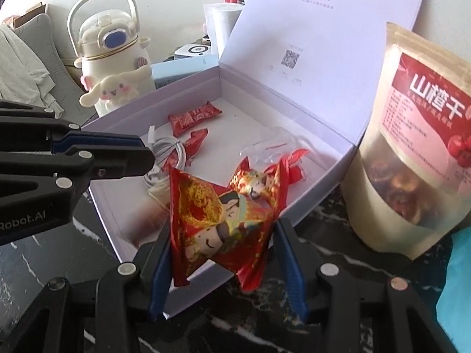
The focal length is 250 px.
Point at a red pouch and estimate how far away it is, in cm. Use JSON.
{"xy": [184, 121], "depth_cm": 30.7}
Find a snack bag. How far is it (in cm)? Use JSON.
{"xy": [417, 192], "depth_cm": 14.2}
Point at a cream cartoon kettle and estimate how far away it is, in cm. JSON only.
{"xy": [113, 61], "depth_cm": 25.1}
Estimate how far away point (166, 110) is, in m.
0.31
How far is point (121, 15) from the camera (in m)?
0.24
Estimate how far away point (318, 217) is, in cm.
21.9
